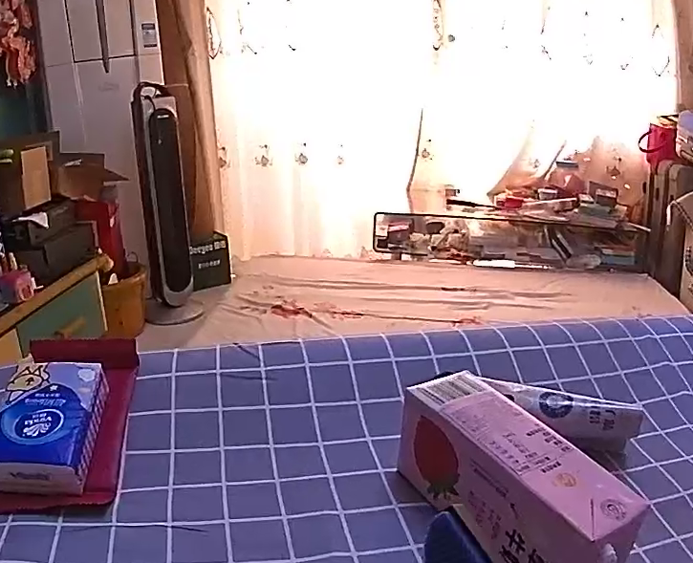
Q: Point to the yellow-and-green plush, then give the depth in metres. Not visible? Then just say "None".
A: None
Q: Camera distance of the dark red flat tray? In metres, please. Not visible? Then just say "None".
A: Approximately 0.27 m
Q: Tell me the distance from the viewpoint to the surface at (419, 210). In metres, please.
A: Approximately 2.75 m
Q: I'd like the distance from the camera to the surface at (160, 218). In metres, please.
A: Approximately 2.25 m
